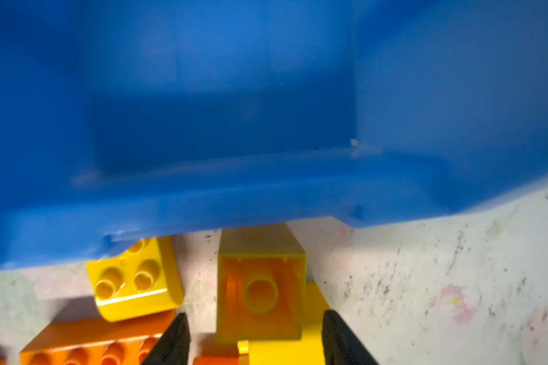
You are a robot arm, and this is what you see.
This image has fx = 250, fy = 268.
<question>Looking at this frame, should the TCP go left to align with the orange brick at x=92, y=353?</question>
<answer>yes</answer>
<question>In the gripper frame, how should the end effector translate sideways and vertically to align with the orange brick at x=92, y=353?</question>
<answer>Go 7.4 cm to the left and 3.2 cm down.</answer>
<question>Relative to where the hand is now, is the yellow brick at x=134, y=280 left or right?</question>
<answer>The answer is left.</answer>
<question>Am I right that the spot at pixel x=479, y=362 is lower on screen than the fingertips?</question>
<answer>Yes.</answer>
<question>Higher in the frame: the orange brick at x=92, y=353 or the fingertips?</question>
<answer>The fingertips are higher in the frame.</answer>
